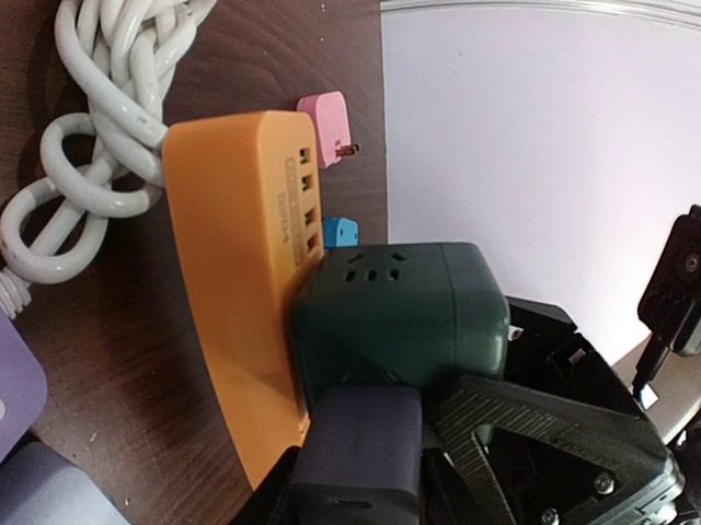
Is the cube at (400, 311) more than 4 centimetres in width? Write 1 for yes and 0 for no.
1

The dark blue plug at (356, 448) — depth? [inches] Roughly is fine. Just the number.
3

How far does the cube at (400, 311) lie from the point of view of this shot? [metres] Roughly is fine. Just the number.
0.09

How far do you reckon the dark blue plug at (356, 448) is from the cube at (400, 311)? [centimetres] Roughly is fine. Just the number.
3

